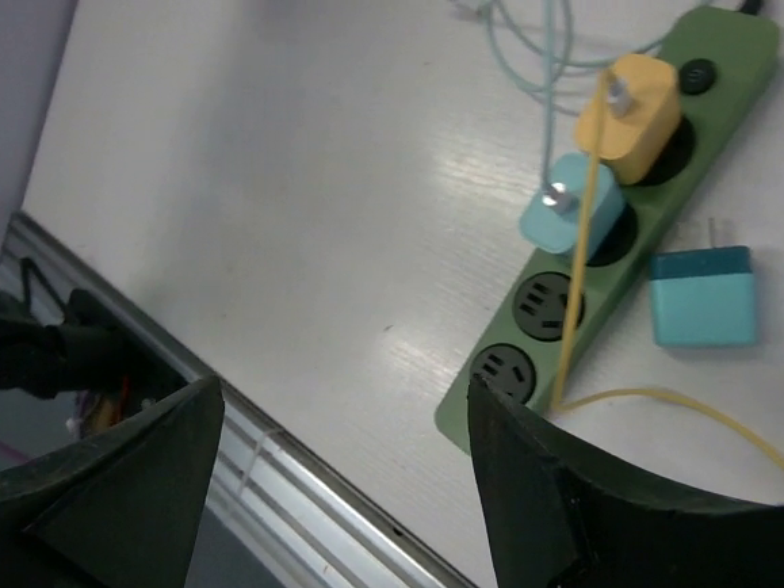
Side offset from my fingertips to the green power strip at <737, 41>?
(A) right: 171 millimeters
(B) left: 171 millimeters

(A)

How deep is the green power strip at <737, 41> relative to the fingertips, in the gripper's pointing direction?
(A) 1388 millimeters
(B) 167 millimeters
(C) 338 millimeters
(D) 685 millimeters

(B)

From the fingertips, how far forward (along the gripper axis) is the teal plug at <704, 291>?
(A) 85 millimeters
(B) 179 millimeters

(A)

How far do the arm's fingertips sit from the socket at <542, 297>?
(A) 82 millimeters
(B) 166 millimeters
(C) 117 millimeters
(D) 236 millimeters

(B)

From the tips of the fingers, how far is it to the yellow plug at <641, 122>?
(A) 171 millimeters
(B) 280 millimeters

(A)

lateral delta fingertips to the teal plug at <704, 291>
(A) right: 162 millimeters
(B) left: 162 millimeters

(A)

